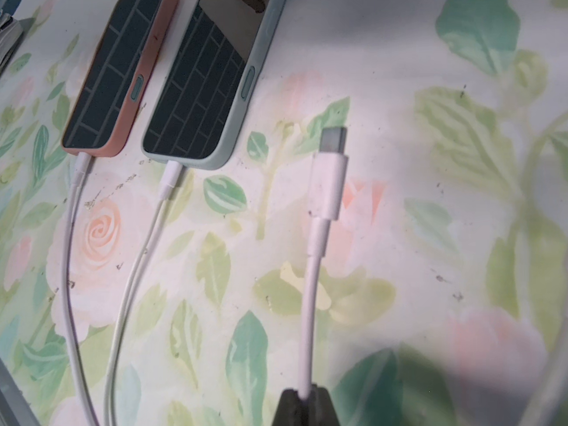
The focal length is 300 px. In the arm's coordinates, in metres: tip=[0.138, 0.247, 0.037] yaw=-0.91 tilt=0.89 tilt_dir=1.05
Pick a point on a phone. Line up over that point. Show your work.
Phone: pixel (207, 91)
Spot straight below the gripper: (328, 388)
Offset right in the picture: about -0.071 m
Offset up in the picture: about 0.155 m
Picture right, in the arm's axes = (cos(yaw), sin(yaw)) = (cos(-0.91), sin(-0.91)) = (0.614, -0.790)
Picture up, in the arm's axes = (-sin(yaw), cos(yaw)) = (0.790, 0.614)
Move = offset right * picture right + offset up * picture up = -0.071 * (0.614, -0.790) + 0.155 * (0.790, 0.614) = (0.079, 0.151) m
Target = tip + move = (0.138, 0.247) + (0.079, 0.151) = (0.217, 0.398) m
Length of the move = sqrt(0.079^2 + 0.151^2) = 0.170 m
Lined up already (within 0.02 m)? 0.170 >= 0.02, so no
